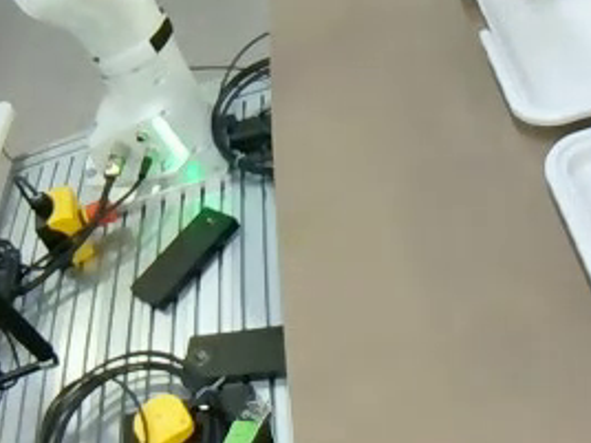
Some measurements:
Q: Is the spot at (349, 285) more remote from the camera than the spot at (164, 422)? Reply YES or NO.
A: NO
Q: Is the spot at (60, 128) more remote from the camera than the spot at (470, 228)? Reply YES or NO.
A: YES
Q: Is the spot at (481, 303) more remote from the camera than the spot at (468, 95)? Reply YES or NO.
A: NO
